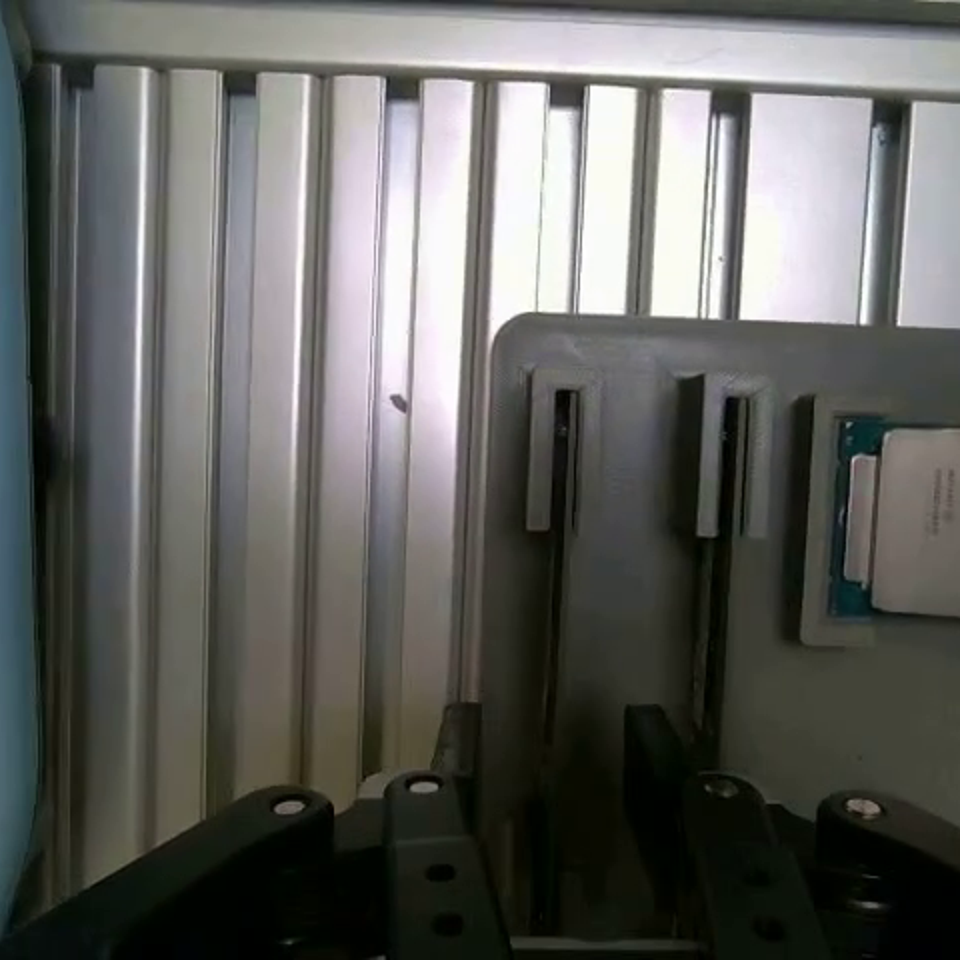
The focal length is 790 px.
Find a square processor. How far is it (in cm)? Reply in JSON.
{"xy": [949, 511], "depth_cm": 17.6}
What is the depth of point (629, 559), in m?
0.190
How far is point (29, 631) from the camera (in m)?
0.167
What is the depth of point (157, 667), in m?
0.202
